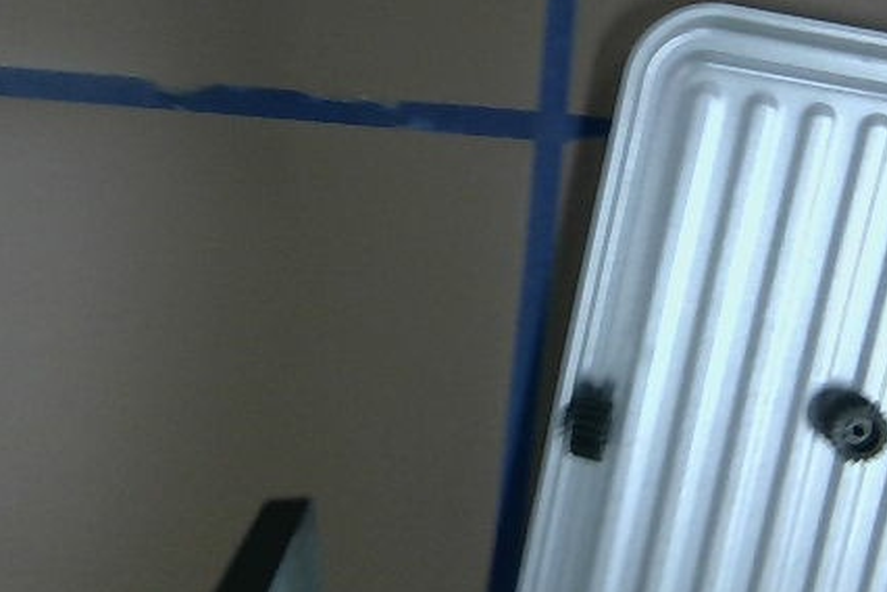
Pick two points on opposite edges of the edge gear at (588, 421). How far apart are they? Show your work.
Actual span ≈ 2.5 cm
Edges: (588, 382), (588, 459)
Apparent span = 459 - 382 = 77 px
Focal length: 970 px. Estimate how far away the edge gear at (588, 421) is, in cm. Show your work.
Depth = focal length * actual span / apparent span = 970 * 2.5 / 77 = 31.5 cm
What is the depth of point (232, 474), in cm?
34.1
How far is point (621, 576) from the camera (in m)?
0.347
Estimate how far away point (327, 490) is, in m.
0.343
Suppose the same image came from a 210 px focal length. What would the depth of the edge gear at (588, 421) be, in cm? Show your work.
Depth = focal length * actual span / apparent span = 210 * 2.5 / 77 = 6.8 cm
